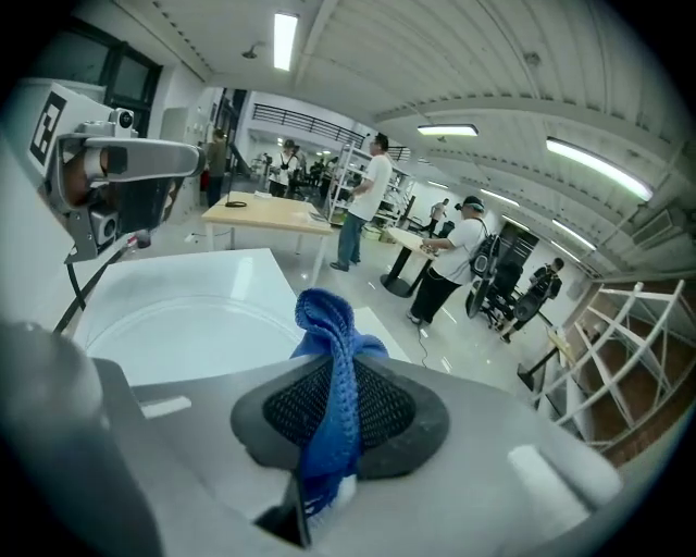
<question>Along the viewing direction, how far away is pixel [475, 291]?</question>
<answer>Approximately 50.0 in.</answer>
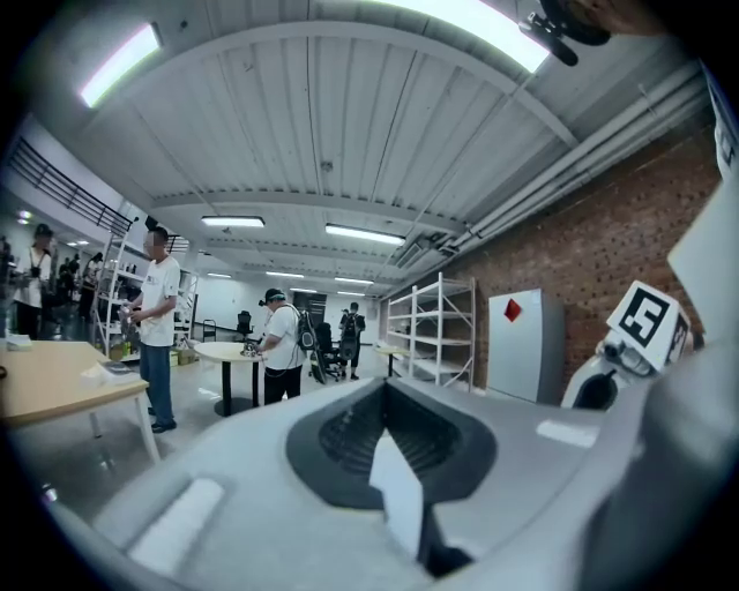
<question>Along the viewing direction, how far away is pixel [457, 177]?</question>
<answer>Approximately 64.0 in.</answer>
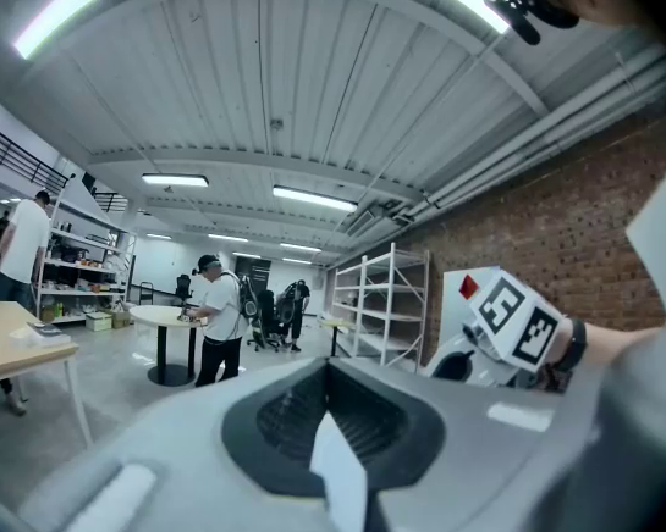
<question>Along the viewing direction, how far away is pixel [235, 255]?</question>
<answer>Approximately 179.0 in.</answer>
